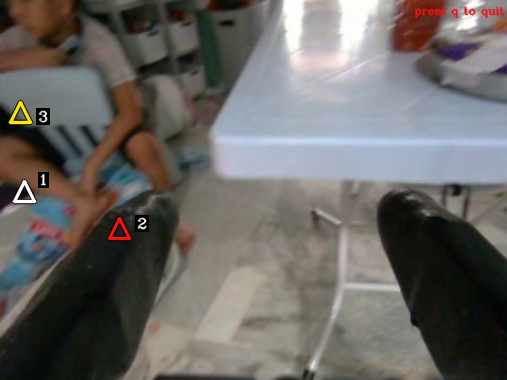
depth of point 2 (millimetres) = 71
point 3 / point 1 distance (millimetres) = 241
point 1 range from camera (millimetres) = 983
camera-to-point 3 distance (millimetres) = 948
